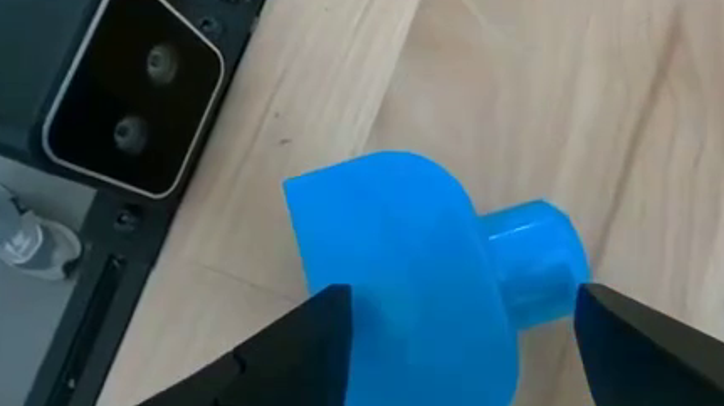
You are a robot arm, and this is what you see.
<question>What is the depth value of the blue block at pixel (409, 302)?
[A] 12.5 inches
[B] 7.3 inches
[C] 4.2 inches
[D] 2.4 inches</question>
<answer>[C] 4.2 inches</answer>
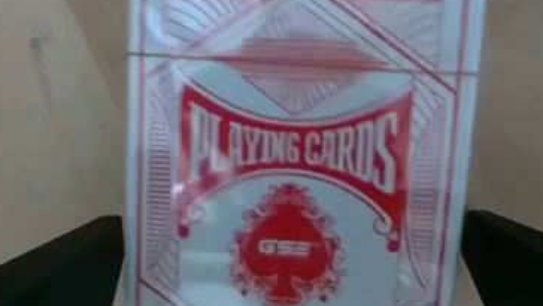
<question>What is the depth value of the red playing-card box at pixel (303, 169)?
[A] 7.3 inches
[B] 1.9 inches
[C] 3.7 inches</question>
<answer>[C] 3.7 inches</answer>
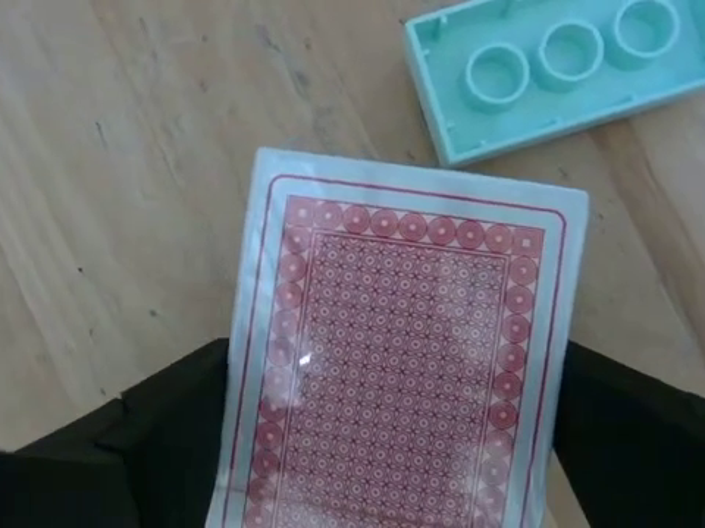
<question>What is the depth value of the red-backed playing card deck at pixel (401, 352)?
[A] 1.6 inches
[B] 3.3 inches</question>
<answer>[B] 3.3 inches</answer>
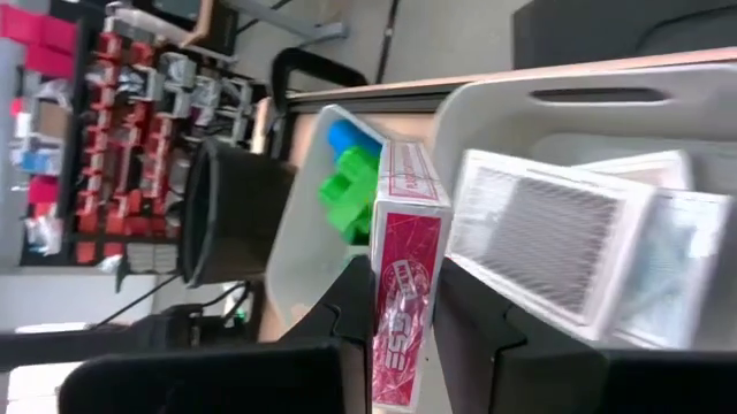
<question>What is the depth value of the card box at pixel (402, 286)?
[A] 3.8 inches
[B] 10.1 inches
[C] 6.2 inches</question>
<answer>[A] 3.8 inches</answer>
